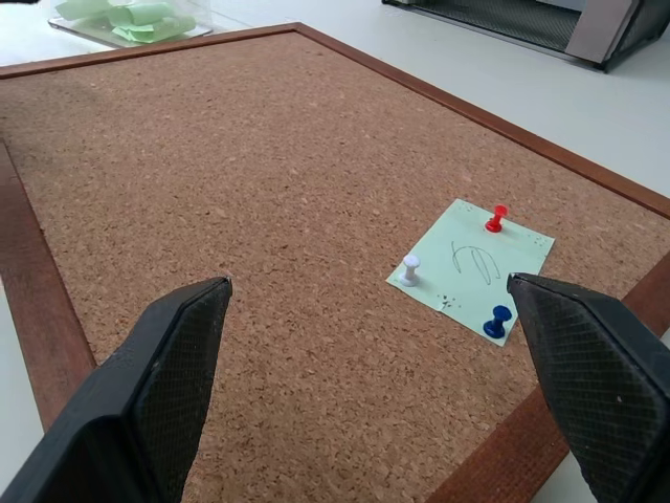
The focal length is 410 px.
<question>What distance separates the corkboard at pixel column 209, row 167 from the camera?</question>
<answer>about 221 mm</answer>
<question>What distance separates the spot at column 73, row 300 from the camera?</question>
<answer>about 153 mm</answer>
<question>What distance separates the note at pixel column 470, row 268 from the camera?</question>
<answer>about 177 mm</answer>
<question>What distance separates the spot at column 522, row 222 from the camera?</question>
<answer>about 204 mm</answer>
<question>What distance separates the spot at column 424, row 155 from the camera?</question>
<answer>about 244 mm</answer>
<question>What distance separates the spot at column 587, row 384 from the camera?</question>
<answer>about 73 mm</answer>
